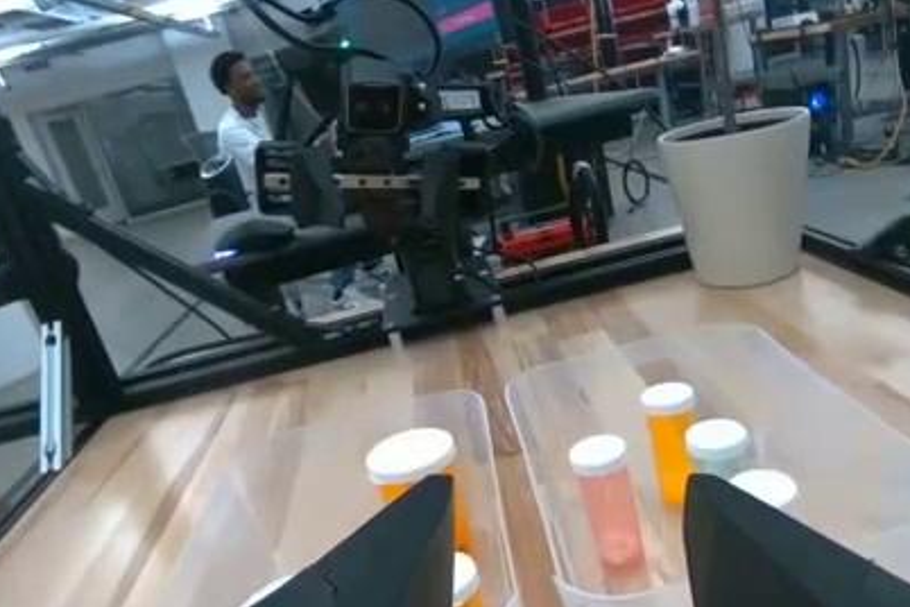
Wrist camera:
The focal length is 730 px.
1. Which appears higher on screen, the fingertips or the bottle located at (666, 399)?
the bottle located at (666, 399)
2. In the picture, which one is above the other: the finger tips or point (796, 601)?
the finger tips
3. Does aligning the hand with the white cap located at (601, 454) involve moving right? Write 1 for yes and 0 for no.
1
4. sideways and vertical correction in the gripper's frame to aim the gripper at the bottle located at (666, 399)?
8.3 centimeters to the right; 9.2 centimeters down
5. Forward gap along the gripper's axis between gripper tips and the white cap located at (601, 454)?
22.2 centimeters
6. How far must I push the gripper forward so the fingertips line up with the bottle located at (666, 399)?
25.6 centimeters
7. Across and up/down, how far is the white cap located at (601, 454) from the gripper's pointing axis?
4.5 centimeters to the right; 10.6 centimeters down
